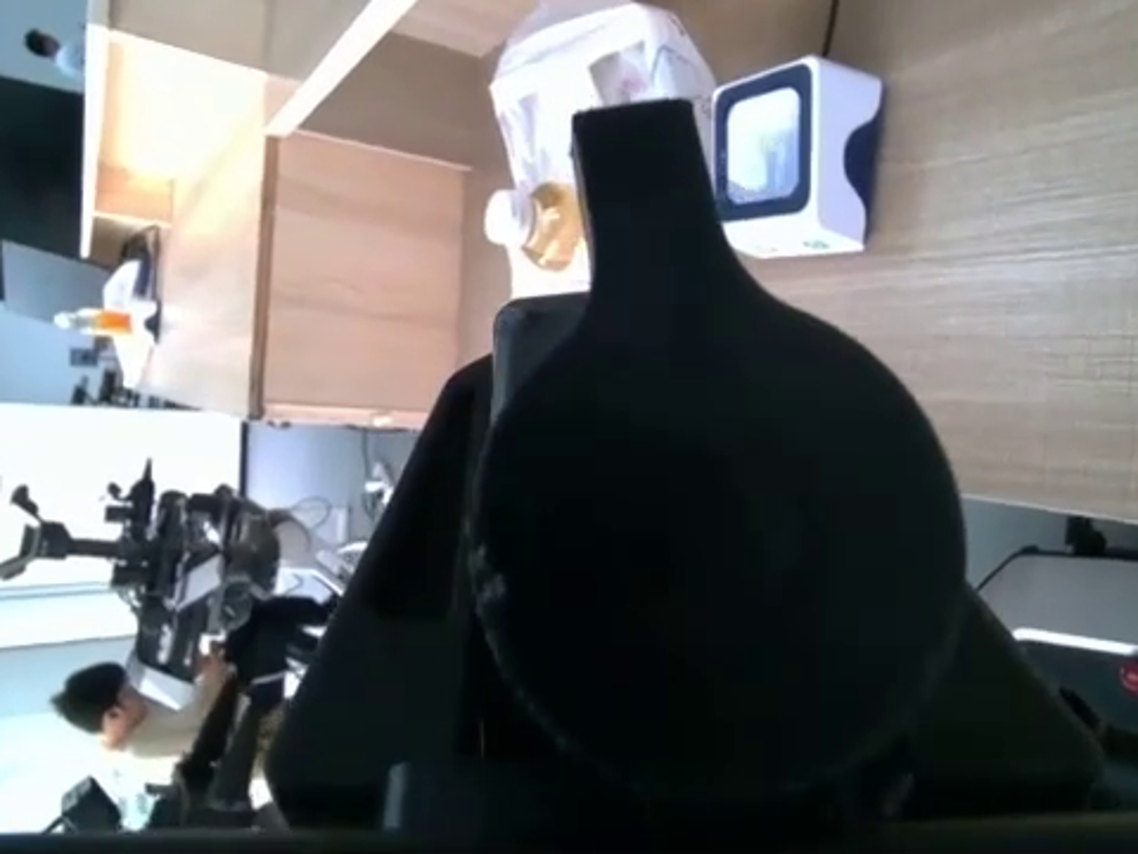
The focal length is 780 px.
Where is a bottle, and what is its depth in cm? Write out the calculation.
Location: (532, 217)
Edges: (533, 190), (533, 262)
Size in the image = 262 - 190 = 72 px
Real size ≈ 5.3 cm
Depth = focal length * real size / size in the image = 780 * 5.3 / 72 = 57.4 cm
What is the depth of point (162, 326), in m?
1.70
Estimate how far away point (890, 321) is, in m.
0.48
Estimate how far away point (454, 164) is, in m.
0.99
